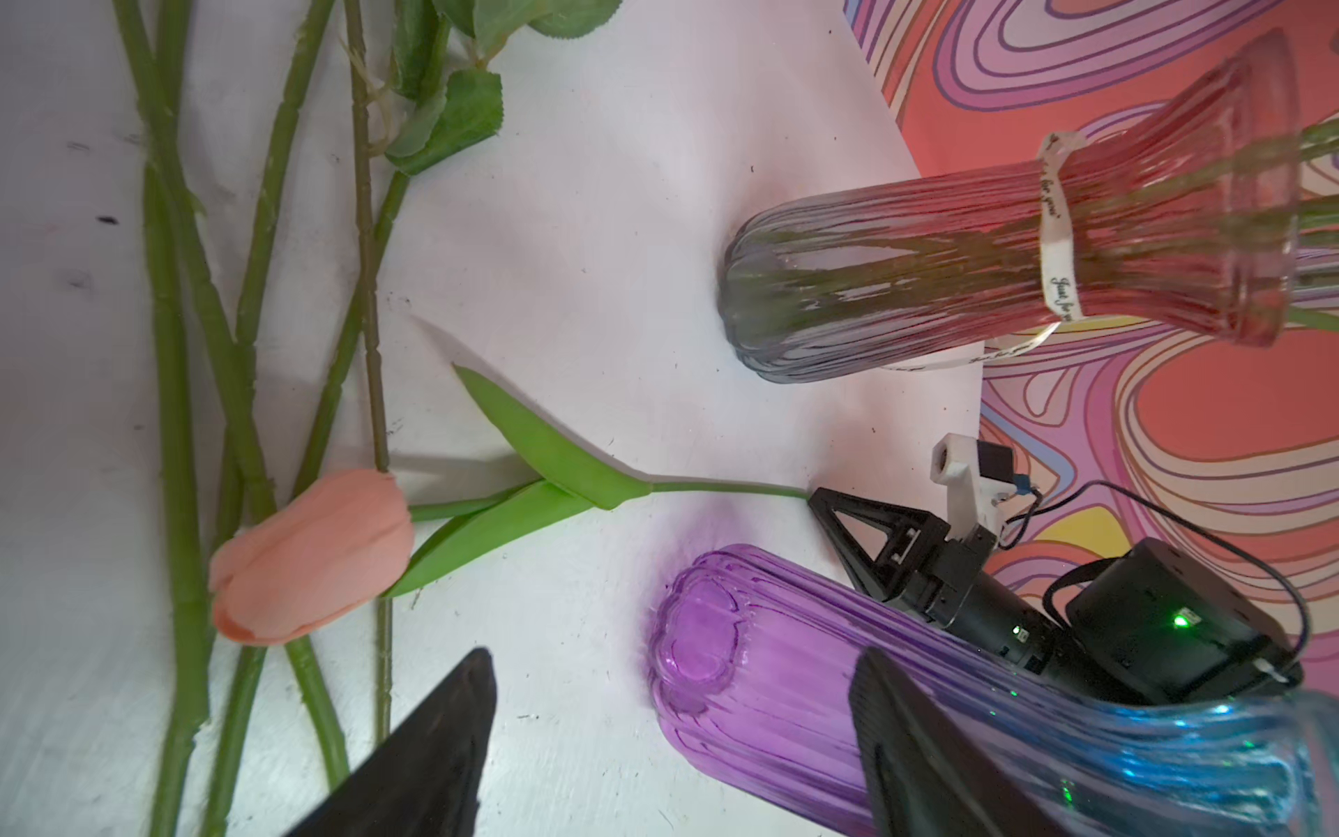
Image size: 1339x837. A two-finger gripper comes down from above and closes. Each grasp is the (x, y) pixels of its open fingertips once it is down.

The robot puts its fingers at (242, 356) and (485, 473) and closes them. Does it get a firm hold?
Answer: No

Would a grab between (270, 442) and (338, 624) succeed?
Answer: Yes

